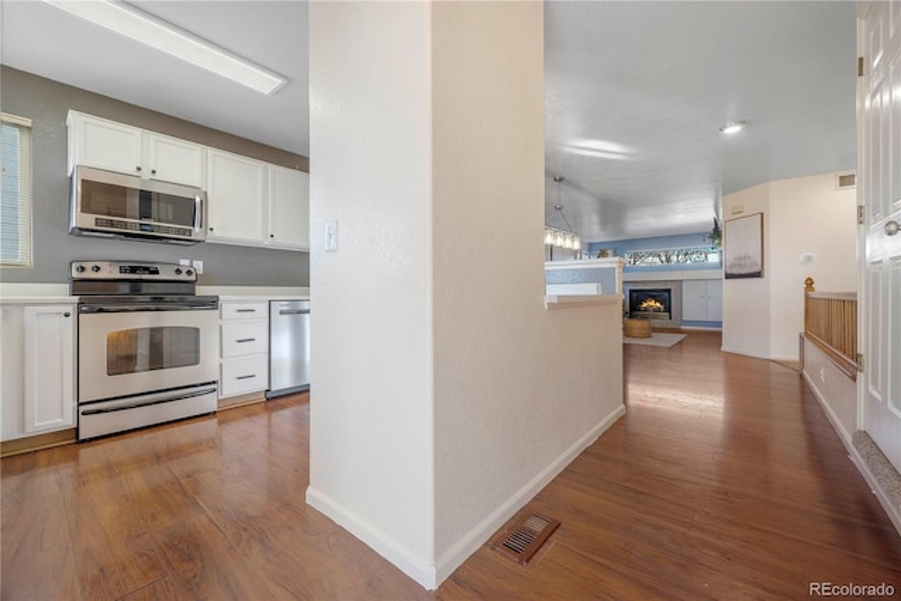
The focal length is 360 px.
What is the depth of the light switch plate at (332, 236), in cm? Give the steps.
Opposite edges: (331, 221), (331, 251)
Actual span ≈ 12.7 cm
Span in pixels = 251 − 221 = 30 px
Distance = focal length × actual span / span in pixels = 360 × 12.7 / 30 = 152.4 cm
